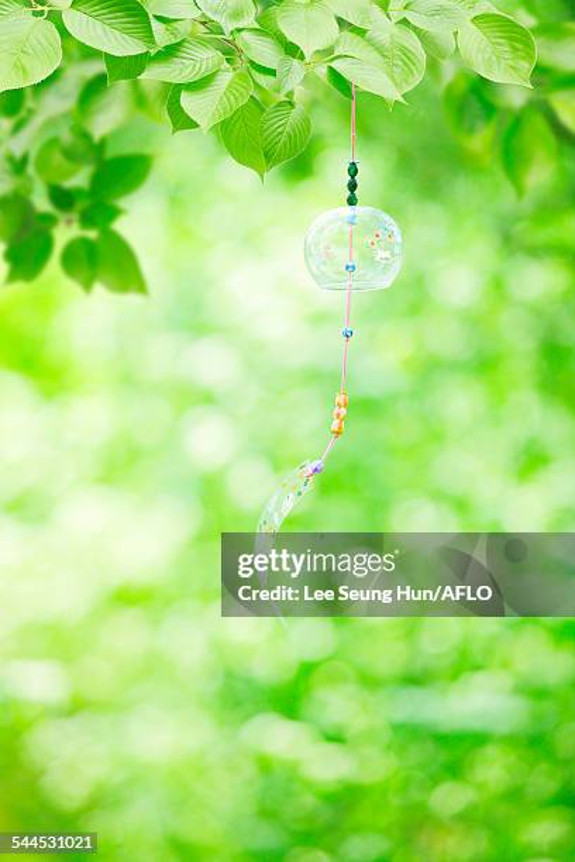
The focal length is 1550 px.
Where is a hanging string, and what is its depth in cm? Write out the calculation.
Location: (348, 293)
Edge pixels: (320, 471), (354, 85)
Span in the image = √((354 - 320)² + (471 - 85)²) = 387 px
Real span ≈ 30.2 cm
Distance = focal length · real span / span in the image = 1550 · 30.2 / 387 = 121.0 cm
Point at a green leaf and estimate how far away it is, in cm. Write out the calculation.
Location: (529, 151)
Edge pixels: (524, 193), (532, 107)
Span in the image = √((532 - 524)² + (193 - 107)²) = 86 px
Real span ≈ 7.6 cm
Distance = focal length · real span / span in the image = 1550 · 7.6 / 86 = 137.0 cm
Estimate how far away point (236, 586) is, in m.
1.37
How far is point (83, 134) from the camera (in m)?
1.36
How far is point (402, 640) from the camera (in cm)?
137.1
